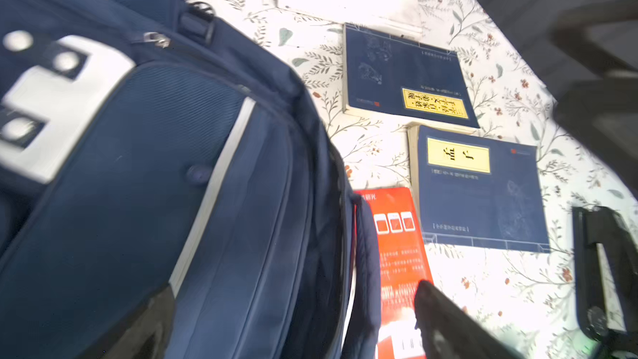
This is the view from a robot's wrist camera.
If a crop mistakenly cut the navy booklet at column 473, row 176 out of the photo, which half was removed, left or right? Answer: right
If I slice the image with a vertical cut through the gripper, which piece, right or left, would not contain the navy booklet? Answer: left
